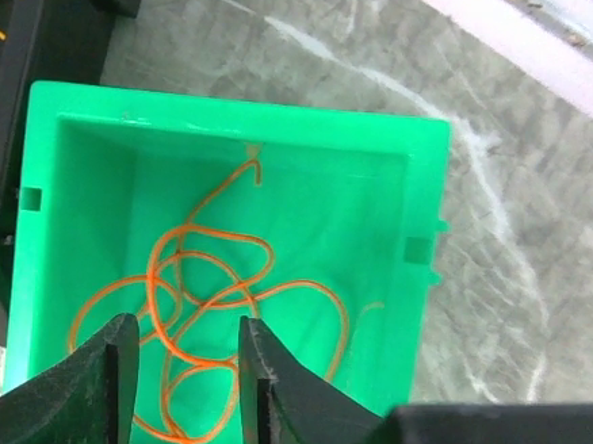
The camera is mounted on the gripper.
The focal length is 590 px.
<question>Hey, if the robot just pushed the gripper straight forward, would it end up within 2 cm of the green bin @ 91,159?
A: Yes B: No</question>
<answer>B</answer>
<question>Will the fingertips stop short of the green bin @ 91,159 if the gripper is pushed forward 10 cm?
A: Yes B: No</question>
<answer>B</answer>
